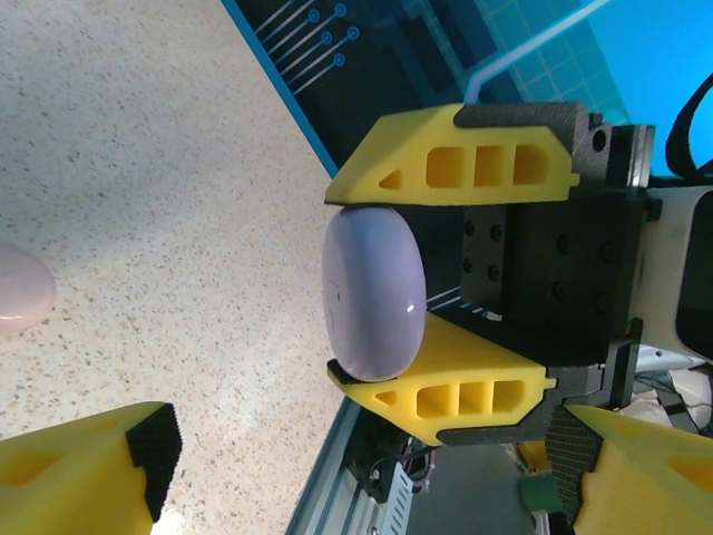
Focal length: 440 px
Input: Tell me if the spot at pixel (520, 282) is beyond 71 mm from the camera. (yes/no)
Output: yes
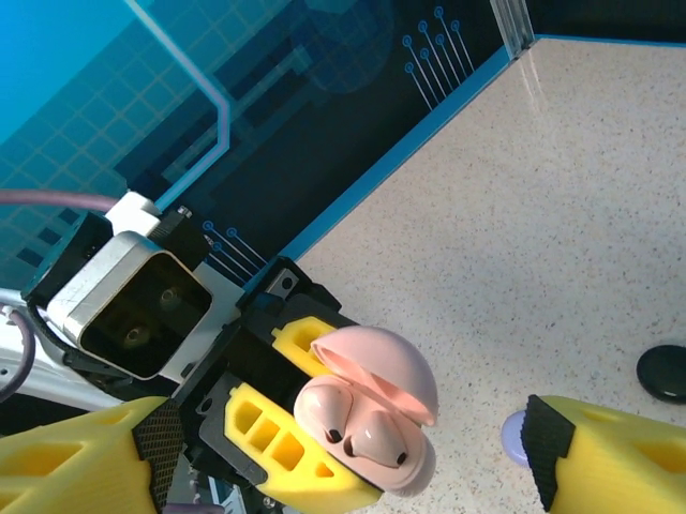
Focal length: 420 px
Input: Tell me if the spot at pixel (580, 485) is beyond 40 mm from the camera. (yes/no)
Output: yes
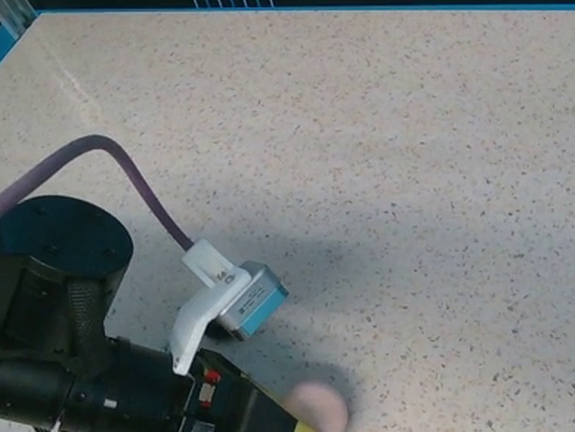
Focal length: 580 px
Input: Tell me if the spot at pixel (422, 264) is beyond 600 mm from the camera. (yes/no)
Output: no
